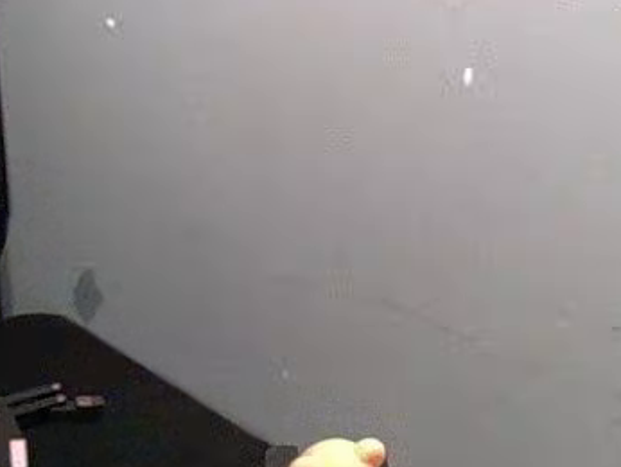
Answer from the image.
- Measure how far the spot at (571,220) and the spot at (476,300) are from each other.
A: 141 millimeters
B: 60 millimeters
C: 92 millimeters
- C
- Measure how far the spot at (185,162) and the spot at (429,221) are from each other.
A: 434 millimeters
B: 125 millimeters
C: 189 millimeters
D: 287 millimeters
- D
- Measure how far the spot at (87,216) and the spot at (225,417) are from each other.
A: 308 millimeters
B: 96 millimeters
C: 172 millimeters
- A
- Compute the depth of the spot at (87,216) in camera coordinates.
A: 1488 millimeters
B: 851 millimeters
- B
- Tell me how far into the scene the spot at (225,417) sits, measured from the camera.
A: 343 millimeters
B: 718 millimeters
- B
